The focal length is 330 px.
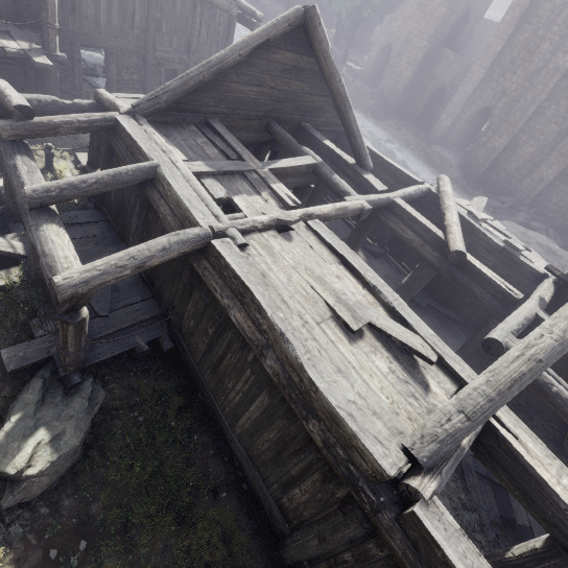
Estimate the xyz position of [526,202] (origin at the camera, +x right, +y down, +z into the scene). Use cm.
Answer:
(1886, -643, 2638)

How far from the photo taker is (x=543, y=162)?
25.0 meters

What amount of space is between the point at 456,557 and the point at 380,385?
201 centimetres

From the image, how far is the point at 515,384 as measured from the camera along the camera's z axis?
456 cm

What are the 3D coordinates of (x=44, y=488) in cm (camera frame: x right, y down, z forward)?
(-379, 321, 531)

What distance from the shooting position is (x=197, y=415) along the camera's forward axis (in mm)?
7257

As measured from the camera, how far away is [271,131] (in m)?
10.6

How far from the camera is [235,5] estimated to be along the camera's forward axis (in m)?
16.1

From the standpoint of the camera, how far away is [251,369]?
5861 mm

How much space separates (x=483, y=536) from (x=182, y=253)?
10.8 m

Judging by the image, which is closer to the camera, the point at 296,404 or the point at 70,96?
the point at 296,404

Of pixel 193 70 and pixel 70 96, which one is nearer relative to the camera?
pixel 193 70

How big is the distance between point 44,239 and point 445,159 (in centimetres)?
3064

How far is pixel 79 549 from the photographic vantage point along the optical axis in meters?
5.33

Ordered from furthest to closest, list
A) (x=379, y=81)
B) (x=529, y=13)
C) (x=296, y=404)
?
(x=379, y=81)
(x=529, y=13)
(x=296, y=404)

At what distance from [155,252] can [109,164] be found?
4.89 m

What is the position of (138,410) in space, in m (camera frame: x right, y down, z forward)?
(-2.96, 2.56, 6.80)

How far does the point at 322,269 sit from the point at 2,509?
20.7 feet

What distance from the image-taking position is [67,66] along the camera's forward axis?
12597 mm

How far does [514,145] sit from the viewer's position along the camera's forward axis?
1041 inches

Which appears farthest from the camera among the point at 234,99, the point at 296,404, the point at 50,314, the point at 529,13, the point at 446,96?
the point at 446,96

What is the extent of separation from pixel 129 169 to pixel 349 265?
4.86 metres

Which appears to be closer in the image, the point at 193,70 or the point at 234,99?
the point at 193,70
